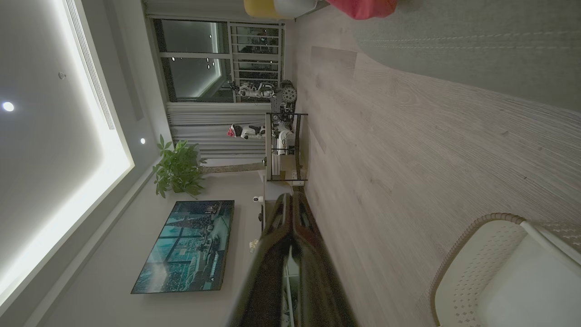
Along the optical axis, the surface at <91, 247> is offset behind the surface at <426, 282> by 1.7 m.
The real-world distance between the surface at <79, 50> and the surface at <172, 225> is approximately 2.4 m.
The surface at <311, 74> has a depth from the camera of 2.2 m.
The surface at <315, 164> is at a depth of 2.2 m.
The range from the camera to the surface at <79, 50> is 2.6 m.
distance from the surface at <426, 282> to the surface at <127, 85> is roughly 4.3 m
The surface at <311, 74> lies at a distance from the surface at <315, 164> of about 0.9 m.
